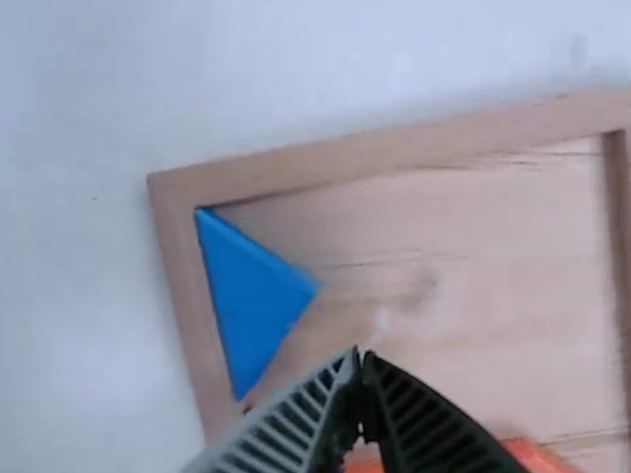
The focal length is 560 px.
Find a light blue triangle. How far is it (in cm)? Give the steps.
Position in the image: (261, 293)
Edges: (214, 305), (315, 282)
Span in the image = sqrt((315 - 214)^2 + (305 - 282)^2) = 104 px
Real span ≈ 2.6 cm
Depth = focal length * real span / span in the image = 560 * 2.6 / 104 = 14.0 cm
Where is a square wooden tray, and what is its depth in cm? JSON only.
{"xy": [492, 247], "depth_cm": 13.9}
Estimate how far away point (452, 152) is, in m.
0.135
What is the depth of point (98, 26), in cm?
13.2
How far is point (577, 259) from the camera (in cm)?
13.9
